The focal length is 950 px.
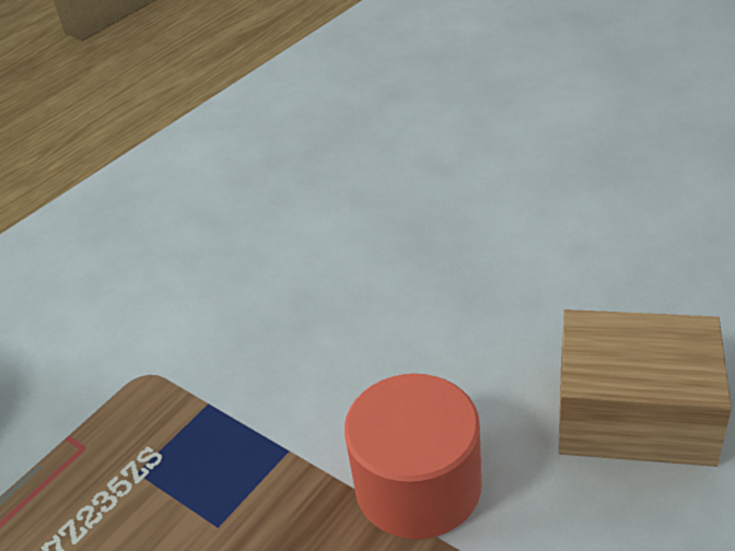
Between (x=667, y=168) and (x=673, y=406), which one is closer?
(x=673, y=406)

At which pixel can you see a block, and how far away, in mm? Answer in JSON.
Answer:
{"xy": [643, 387], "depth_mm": 354}

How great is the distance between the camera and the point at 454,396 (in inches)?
13.97

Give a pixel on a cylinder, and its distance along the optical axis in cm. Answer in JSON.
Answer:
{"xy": [415, 455], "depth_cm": 33.7}

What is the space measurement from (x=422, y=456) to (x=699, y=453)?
0.359 ft

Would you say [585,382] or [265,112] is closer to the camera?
[585,382]

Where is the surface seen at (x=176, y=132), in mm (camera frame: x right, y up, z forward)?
(-116, 87, 578)

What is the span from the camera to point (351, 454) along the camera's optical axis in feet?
1.122

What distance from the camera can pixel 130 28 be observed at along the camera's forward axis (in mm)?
2183

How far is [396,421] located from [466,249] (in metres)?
0.146

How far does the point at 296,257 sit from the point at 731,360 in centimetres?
20.8

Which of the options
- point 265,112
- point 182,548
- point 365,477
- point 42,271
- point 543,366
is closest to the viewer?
point 365,477

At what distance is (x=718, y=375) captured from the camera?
35.5 centimetres

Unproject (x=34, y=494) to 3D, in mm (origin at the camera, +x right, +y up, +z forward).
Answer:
(-137, -90, 389)

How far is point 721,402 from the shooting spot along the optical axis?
346 millimetres

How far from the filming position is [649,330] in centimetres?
37.4

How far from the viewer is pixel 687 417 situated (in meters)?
0.351

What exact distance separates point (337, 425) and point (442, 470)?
79 mm

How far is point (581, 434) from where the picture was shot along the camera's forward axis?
1.208 ft
